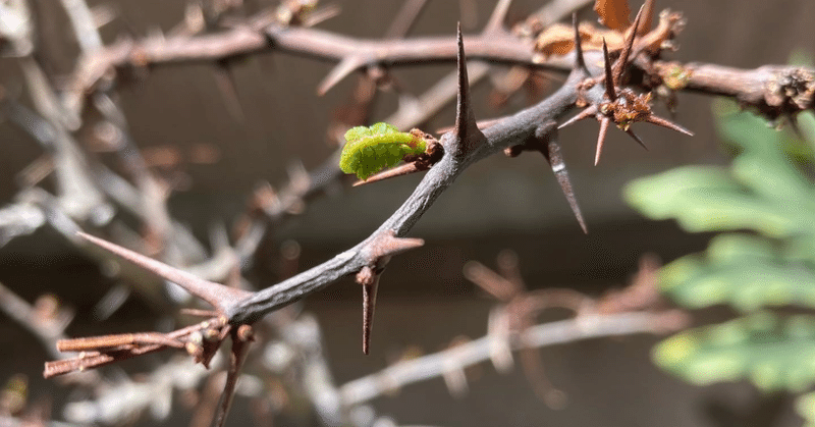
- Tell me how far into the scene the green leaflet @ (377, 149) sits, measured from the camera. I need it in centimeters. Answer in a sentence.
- In camera coordinates, the green leaflet @ (377, 149) has a depth of 7.7 cm.
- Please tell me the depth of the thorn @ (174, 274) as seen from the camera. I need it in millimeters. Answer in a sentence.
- The thorn @ (174, 274) is at a depth of 89 mm.
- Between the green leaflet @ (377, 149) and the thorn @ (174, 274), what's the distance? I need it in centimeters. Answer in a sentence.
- The 3D distance between the green leaflet @ (377, 149) and the thorn @ (174, 274) comes to 3.2 cm.
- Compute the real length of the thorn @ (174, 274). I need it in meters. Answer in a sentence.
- Measured end to end, the thorn @ (174, 274) is approximately 0.022 m.
